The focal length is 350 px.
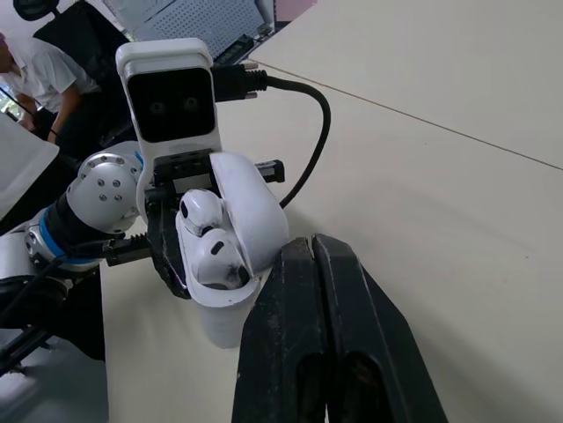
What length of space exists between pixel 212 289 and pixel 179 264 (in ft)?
0.12

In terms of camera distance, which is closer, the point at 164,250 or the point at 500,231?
the point at 164,250

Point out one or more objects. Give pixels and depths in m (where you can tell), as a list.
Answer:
- lid [251,212]: 0.094 m
- person [44,79]

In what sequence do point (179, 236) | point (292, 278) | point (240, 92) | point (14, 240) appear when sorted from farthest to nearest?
1. point (14, 240)
2. point (240, 92)
3. point (179, 236)
4. point (292, 278)

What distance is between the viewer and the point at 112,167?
27.0cm

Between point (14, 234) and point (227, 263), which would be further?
point (14, 234)

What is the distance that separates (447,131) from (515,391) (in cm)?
22.9

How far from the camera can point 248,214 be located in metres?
0.09

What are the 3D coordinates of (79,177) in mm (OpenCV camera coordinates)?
(-166, -28, 275)

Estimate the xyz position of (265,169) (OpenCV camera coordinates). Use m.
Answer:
(-0.010, -0.025, 0.202)

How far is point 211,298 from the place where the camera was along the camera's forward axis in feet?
0.32

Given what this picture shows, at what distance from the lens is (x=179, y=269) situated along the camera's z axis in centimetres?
12.6

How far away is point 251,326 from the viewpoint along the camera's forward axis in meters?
0.06

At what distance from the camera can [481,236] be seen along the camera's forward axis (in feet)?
0.78

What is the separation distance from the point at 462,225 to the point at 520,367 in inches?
4.03

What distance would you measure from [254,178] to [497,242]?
0.20 metres

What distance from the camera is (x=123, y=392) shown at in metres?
0.30

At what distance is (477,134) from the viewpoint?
0.30m
